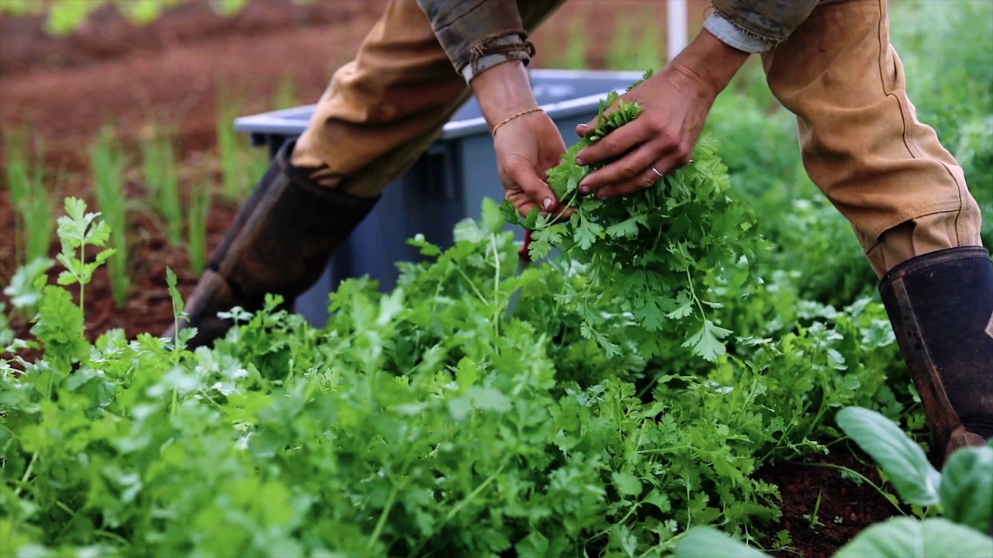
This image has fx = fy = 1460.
<question>What is the Euclidean distance between point column 928, row 316 and the gray plastic bin at column 434, row 180 in m? No need to be exact. Number only.</question>
<answer>0.8</answer>
<question>Would you say the muddy boot at column 273, row 247 sits under 0.8 metres away from the camera? (Y/N)</question>
<answer>N</answer>
<question>What distance is the gray plastic bin from the camera at in m? No need to be exact. Number only.</question>
<answer>2.1</answer>
<question>depth of point column 814, row 222
In m, please. No need to be exact. Number only.</question>
<answer>2.0</answer>
<question>From where this photo was taken, how far away is point column 928, row 316 in m? No need to be exact. Number only.</question>
<answer>1.5</answer>
<question>Distance of point column 991, row 285 from the lens in m? No need to be exact. Number only.</question>
<answer>1.5</answer>
<question>How far is the muddy boot at column 273, row 247 away from point column 991, row 285 in m? No need to be exact. Number only.</question>
<answer>0.9</answer>
<question>Could you estimate how far point column 617, row 367 is from the camera in m? No need to be exact. Number only.</question>
<answer>1.6</answer>
